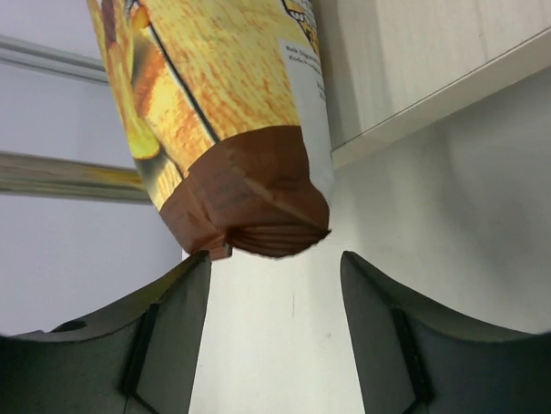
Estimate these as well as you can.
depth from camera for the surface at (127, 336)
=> About 2.7 in from the camera.
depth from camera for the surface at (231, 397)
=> About 14.3 in from the camera.
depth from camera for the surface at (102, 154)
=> About 23.2 in from the camera.
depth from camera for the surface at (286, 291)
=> About 11.2 in from the camera.
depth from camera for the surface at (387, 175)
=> About 7.9 in from the camera.
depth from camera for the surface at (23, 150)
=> About 21.1 in from the camera.
